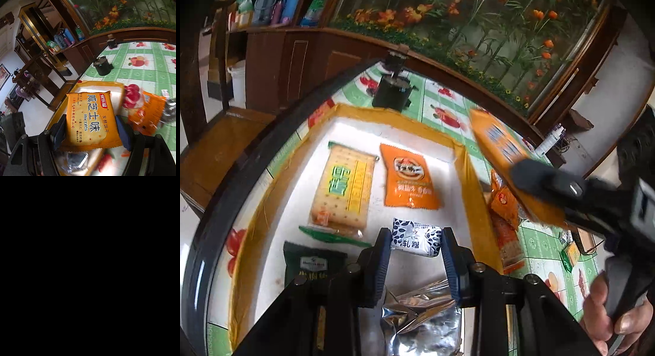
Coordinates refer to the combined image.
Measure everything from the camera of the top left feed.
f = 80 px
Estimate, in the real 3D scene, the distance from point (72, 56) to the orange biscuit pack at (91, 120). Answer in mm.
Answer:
1605 millimeters.
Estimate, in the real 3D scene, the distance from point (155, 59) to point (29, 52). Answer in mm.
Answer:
3905 millimeters.
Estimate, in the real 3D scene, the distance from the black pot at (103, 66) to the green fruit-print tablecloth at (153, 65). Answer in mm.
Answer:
210 millimeters.
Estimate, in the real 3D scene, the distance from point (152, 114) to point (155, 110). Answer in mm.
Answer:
12 millimeters.
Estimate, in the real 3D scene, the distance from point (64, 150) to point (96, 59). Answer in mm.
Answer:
338 millimeters.
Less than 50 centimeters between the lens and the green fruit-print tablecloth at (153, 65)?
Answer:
Yes.
